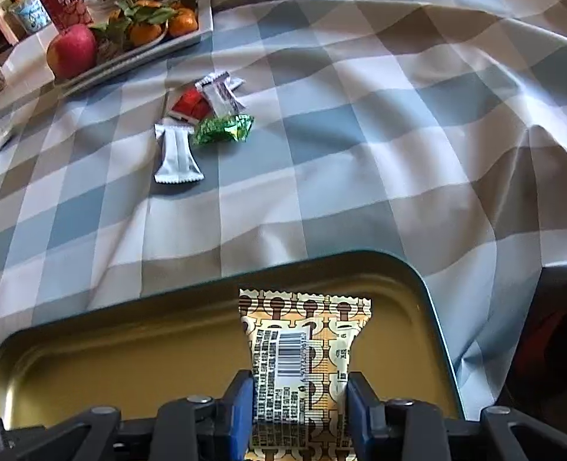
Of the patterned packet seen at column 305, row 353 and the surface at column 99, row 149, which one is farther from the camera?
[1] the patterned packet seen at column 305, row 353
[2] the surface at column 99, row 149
[2] the surface at column 99, row 149
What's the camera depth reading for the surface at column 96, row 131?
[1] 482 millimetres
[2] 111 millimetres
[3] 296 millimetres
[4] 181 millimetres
[1] 482 millimetres
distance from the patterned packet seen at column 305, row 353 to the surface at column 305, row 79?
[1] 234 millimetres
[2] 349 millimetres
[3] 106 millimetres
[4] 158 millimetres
[2] 349 millimetres
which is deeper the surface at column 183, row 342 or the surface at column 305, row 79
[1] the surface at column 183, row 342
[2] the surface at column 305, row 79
[2] the surface at column 305, row 79
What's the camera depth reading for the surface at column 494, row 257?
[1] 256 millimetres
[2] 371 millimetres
[1] 256 millimetres
